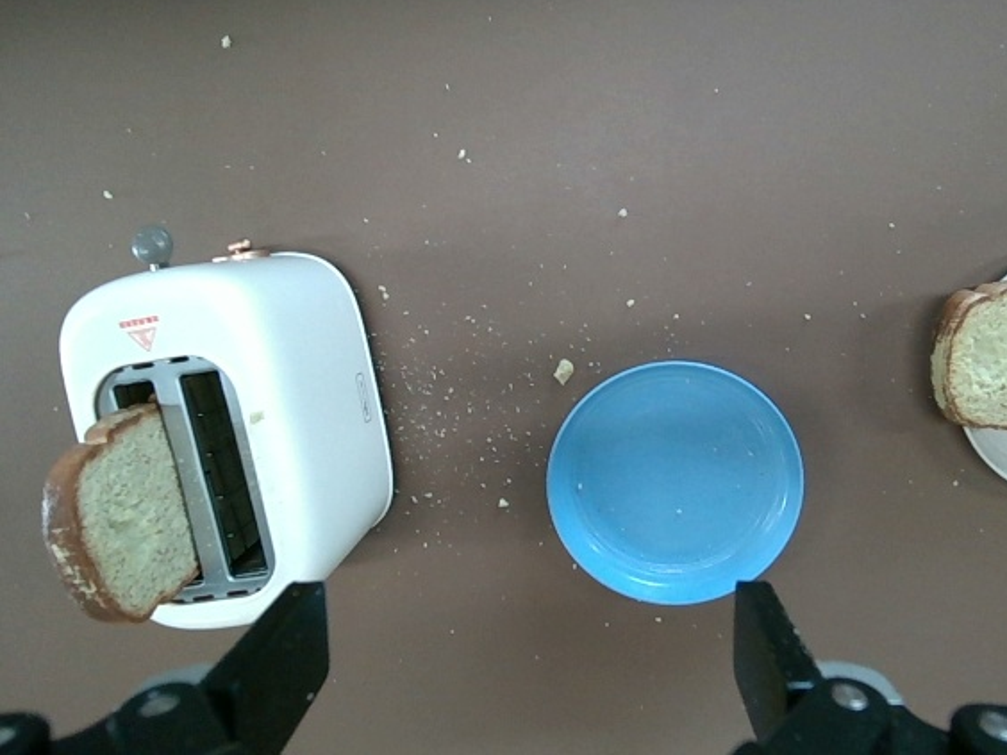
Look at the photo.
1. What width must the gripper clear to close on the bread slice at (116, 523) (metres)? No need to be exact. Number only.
0.08
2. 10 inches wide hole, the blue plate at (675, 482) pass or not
yes
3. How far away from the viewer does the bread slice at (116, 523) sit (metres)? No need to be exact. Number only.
0.36
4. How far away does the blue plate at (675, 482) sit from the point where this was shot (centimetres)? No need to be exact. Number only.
55
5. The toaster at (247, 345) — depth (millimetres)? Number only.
394
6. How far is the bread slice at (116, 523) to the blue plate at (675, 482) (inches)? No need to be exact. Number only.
15
